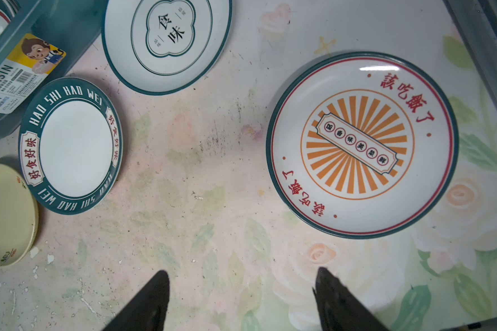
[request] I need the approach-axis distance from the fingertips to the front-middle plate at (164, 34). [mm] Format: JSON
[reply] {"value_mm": 251}
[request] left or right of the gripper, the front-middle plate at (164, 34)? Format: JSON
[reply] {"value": "left"}
